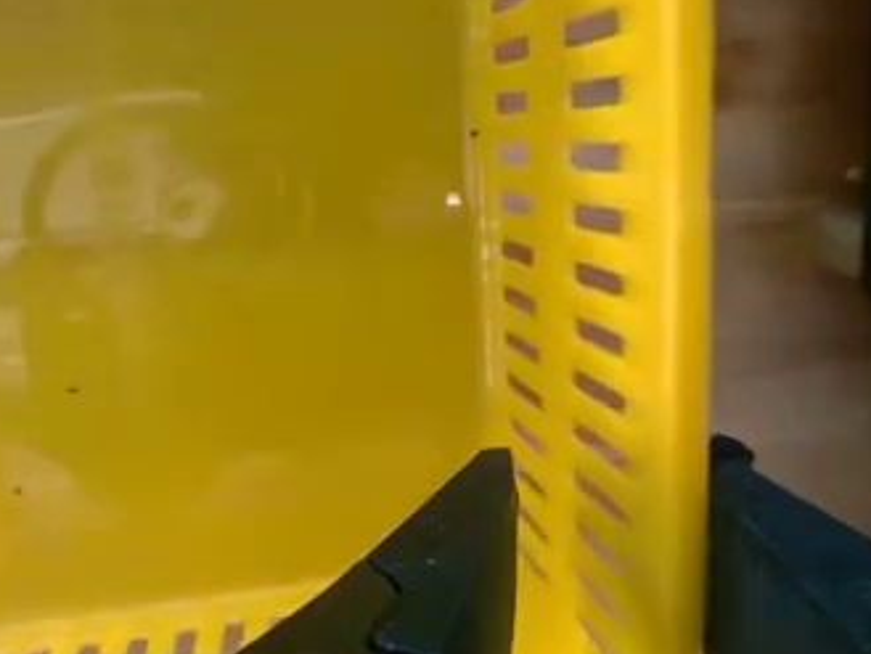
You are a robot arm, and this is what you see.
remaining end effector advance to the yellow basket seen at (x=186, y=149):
3.6 cm.
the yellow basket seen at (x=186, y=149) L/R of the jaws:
Left.
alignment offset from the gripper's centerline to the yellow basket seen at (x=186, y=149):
Left: 6.2 cm, up: 3.7 cm.
